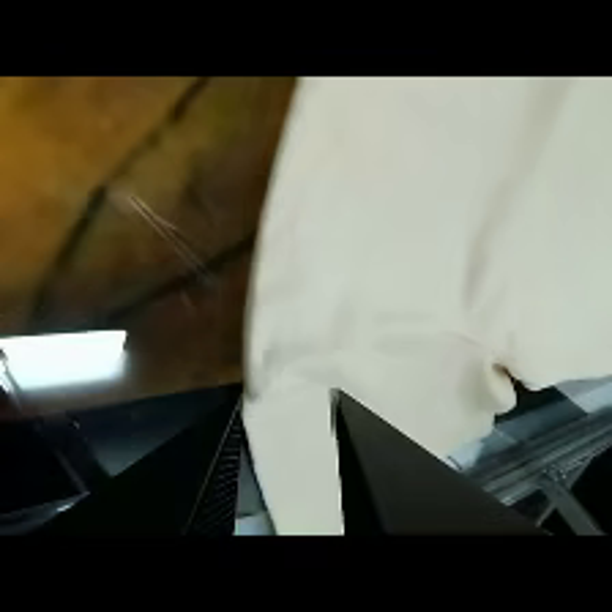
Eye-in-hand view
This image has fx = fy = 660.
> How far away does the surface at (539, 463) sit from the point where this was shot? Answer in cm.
65.0
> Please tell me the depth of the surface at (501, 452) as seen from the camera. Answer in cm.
58.7
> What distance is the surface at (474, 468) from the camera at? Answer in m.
0.569
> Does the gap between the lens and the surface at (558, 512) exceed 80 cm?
no
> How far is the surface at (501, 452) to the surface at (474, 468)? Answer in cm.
3.6
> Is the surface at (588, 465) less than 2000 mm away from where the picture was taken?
yes
